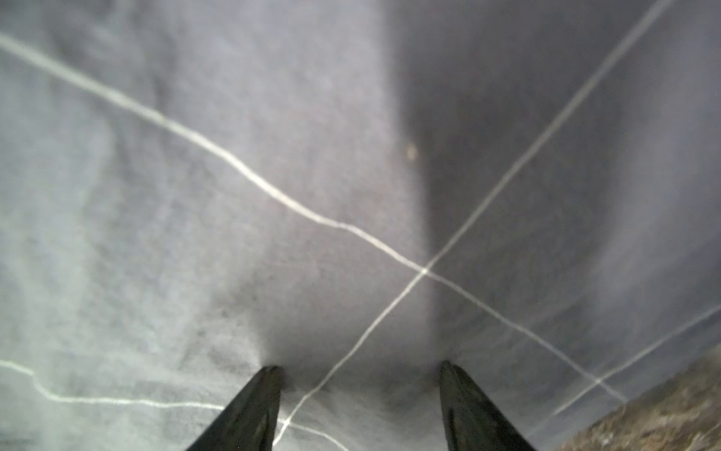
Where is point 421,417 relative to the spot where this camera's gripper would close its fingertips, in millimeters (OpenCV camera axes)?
(28, 26, 16)

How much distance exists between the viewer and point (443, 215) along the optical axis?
0.07 metres

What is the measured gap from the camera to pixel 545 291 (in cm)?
8.4

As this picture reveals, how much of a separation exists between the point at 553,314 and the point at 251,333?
10.4cm

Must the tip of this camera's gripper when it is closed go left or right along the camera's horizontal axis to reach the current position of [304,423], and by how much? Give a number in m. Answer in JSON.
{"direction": "left", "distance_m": 0.023}

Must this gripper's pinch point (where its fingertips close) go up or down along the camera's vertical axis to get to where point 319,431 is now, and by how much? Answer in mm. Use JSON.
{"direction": "down", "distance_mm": 31}

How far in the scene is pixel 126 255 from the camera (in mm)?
64

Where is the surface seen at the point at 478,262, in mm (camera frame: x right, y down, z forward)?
(37, 9, 77)

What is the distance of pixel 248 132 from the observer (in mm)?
53

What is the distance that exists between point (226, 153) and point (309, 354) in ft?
0.22

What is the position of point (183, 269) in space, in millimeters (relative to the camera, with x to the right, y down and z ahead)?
(-47, 10, 69)

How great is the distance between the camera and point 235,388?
9.4 centimetres

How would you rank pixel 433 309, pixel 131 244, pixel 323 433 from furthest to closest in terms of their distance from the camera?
pixel 323 433 → pixel 433 309 → pixel 131 244

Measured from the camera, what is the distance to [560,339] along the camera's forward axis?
9.5 centimetres

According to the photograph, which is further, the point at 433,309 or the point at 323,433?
the point at 323,433

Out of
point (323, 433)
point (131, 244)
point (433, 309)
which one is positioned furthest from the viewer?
point (323, 433)

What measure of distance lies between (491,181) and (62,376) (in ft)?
0.48

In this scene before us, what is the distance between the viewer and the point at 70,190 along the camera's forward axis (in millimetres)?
55

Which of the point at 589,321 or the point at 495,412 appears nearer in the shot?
the point at 495,412

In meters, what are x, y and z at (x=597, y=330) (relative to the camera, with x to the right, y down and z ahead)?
(0.090, 0.035, 0.094)

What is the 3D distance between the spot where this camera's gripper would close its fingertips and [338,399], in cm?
1.6

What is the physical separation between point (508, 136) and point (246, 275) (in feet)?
0.25

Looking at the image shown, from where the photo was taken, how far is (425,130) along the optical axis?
5.8 centimetres

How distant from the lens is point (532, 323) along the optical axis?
0.09 metres

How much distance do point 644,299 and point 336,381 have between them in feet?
0.37

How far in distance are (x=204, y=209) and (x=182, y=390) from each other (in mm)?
73
